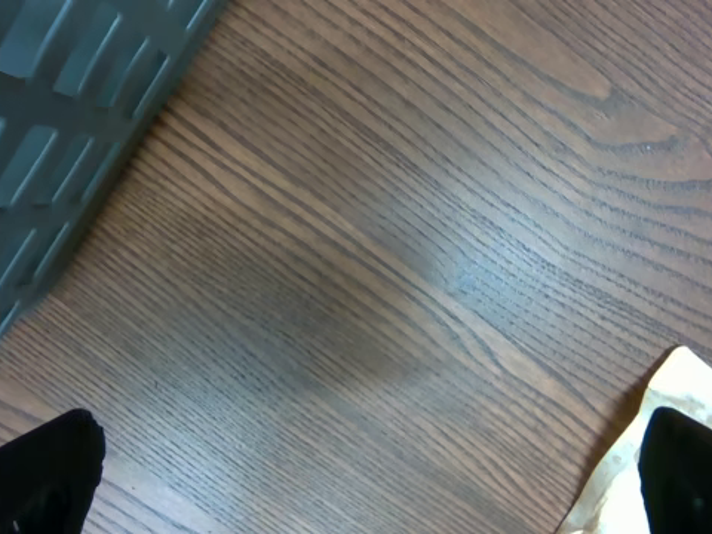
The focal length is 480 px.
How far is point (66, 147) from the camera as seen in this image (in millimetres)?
145

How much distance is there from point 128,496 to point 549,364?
0.722 ft

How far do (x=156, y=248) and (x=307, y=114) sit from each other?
95 mm

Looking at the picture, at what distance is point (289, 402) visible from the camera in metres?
0.24

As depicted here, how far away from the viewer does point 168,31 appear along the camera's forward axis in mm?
163

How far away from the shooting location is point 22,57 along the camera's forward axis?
10.6cm

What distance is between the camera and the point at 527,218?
0.23m

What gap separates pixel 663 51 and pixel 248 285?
22.0cm

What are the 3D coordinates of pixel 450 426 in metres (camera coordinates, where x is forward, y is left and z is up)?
(0.236, -0.046, -0.079)

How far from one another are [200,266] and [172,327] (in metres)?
0.03

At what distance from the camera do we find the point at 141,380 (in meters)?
0.23

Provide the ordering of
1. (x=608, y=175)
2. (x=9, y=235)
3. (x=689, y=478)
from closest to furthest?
1. (x=689, y=478)
2. (x=9, y=235)
3. (x=608, y=175)

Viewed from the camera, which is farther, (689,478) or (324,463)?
(324,463)

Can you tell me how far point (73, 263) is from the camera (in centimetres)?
22.9

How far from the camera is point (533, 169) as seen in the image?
0.731 feet

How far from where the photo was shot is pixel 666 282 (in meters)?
0.23

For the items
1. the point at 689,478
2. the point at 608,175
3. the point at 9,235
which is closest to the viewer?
the point at 689,478

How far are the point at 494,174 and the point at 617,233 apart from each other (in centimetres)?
6.5

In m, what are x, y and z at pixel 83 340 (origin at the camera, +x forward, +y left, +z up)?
(0.233, 0.132, -0.036)

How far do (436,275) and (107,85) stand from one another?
0.15 meters

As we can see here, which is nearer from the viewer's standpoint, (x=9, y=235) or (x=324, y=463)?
(x=9, y=235)

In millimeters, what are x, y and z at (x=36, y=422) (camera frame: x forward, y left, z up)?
(239, 159, -77)
